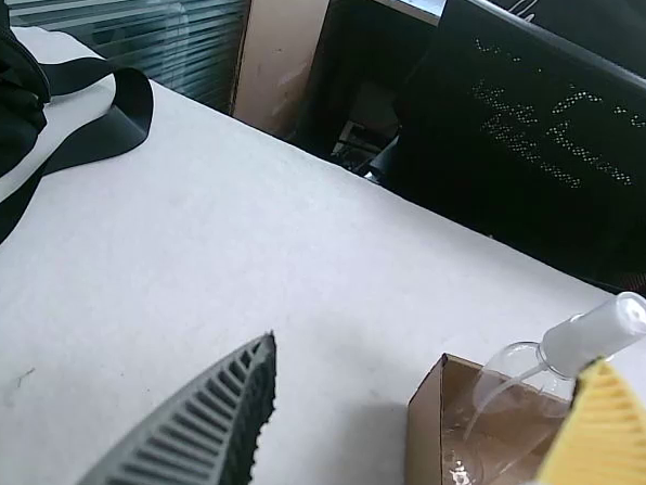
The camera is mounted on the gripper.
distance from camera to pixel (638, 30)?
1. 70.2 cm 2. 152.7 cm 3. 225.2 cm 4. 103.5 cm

1

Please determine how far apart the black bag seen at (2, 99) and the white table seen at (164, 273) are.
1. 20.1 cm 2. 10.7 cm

1

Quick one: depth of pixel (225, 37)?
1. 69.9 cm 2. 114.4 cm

2

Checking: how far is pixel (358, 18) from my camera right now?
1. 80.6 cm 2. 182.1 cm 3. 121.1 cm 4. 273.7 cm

2

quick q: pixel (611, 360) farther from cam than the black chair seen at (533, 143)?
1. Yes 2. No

2

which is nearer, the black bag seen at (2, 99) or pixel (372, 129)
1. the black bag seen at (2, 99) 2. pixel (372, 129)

1

